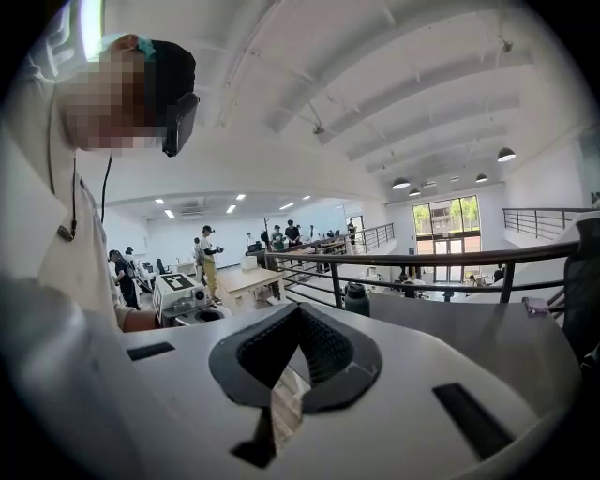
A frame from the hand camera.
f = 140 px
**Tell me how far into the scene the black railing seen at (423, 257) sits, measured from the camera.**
Approx. 72 centimetres.

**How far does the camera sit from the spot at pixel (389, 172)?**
Approx. 461 centimetres.

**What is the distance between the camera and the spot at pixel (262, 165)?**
Approx. 245 centimetres.

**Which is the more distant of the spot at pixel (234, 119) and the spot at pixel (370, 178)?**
The spot at pixel (370, 178).

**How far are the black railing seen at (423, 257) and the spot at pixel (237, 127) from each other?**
Approx. 306 centimetres.

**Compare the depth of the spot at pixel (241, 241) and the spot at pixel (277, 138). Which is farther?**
The spot at pixel (241, 241).

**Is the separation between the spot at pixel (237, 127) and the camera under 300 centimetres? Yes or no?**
Yes.

